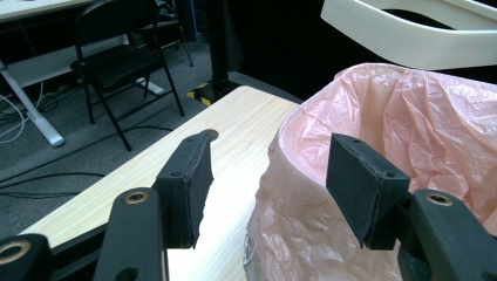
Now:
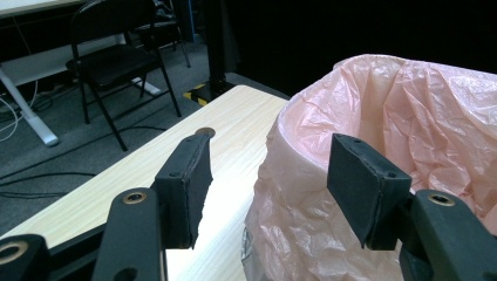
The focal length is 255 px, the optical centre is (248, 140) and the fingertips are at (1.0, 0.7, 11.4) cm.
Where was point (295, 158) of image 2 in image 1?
[295, 174]
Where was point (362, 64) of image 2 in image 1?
[362, 73]
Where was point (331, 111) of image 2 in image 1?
[330, 123]
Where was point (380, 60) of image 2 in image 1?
[380, 68]
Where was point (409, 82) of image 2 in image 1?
[408, 91]
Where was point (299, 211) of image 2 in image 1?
[300, 222]
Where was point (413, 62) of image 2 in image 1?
[412, 71]
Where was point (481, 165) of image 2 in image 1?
[478, 174]
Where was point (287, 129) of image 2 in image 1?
[288, 143]
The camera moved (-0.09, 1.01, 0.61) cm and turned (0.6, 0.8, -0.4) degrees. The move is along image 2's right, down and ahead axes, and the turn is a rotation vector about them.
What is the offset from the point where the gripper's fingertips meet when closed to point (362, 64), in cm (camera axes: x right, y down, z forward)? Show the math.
In image 1: (362, 73)
Lens distortion: small
Corrected for the turn = (362, 73) rotated by (-0.6, -0.8, 0.4) degrees = (358, 77)
Shift in y = 77 − 64 = 13 px
Pixels from centre = 77 − 140 = -63 px
Depth = (focal length × move down − pixels from centre × move ahead) ÷ shift = (255 × 1.01 − (-63) × 0.61) ÷ 13 = (257.55 − (-38.43)) ÷ 13 = 295.98 ÷ 13 = 22.8 cm
Right of the camera = (x − centre x) × depth ÷ focal length = (362 − 248) × 22.8 ÷ 255 = 10.2 cm
Down from the camera = (y − centre y) × depth ÷ focal length = (64 − 140) × 22.8 ÷ 255 = -6.8 cm
From the fingertips = (right, down, depth) − fingertips = (10.2, -6.8, 22.8) − (1.0, 0.7, 11.4) = (9.2, -7.5, 11.4) cm
Would the fingertips close on that exact spot? no
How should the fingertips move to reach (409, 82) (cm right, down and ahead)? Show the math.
In image 1: (408, 91)
Lens distortion: small
Corrected for the turn = (408, 91) rotated by (-0.6, -0.8, 0.4) degrees = (403, 95)
Shift in y = 95 − 82 = 13 px
Pixels from centre = 95 − 140 = -45 px
Depth = (focal length × move down − pixels from centre × move ahead) ÷ shift = (255 × 1.01 − (-45) × 0.61) ÷ 13 = (257.55 − (-27.45)) ÷ 13 = 285 ÷ 13 = 21.9 cm
Right of the camera ≈ 14.0 cm
Down from the camera ≈ -5.1 cm
From the fingertips = (right, down, depth) − fingertips = (14.0, -5.1, 21.9) − (1.0, 0.7, 11.4) = (13.0, -5.8, 10.5) cm
Would the fingertips close on that exact spot? no
